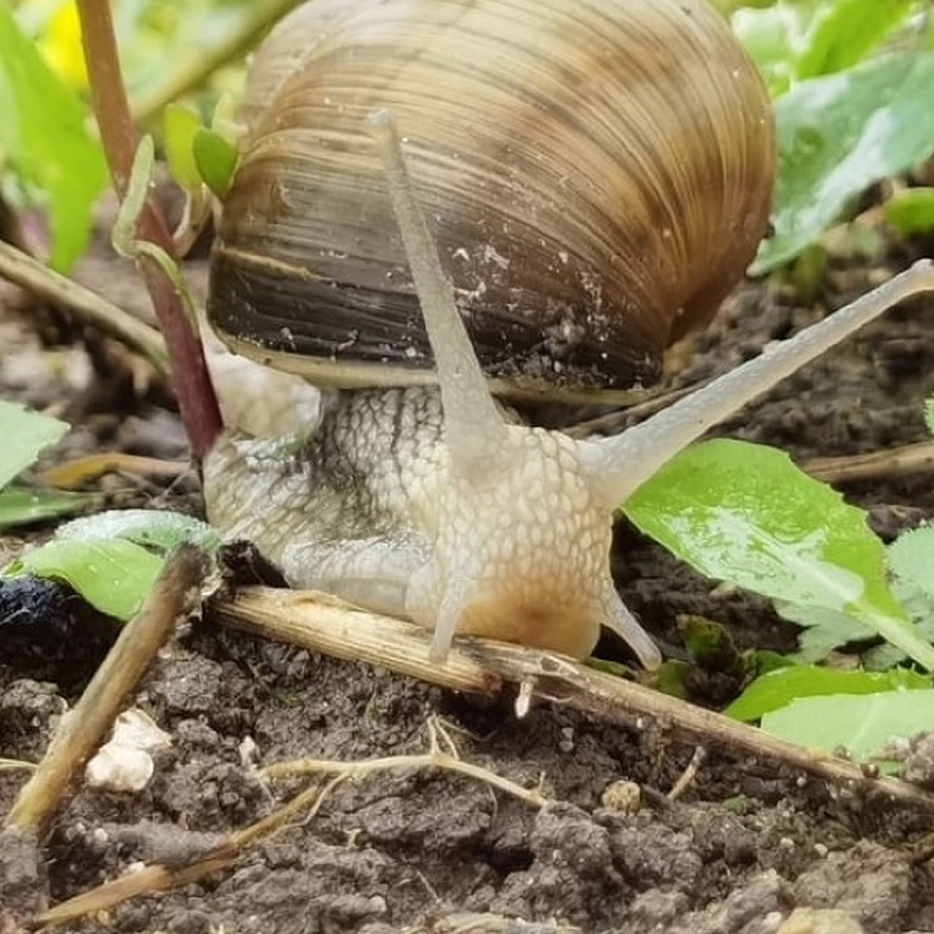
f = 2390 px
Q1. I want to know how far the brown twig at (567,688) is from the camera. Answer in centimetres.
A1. Roughly 15.2 centimetres from the viewpoint.

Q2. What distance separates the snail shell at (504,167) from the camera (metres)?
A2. It's 0.176 metres away.

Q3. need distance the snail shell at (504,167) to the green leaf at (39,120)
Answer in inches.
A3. Around 2.0 inches, point to point.

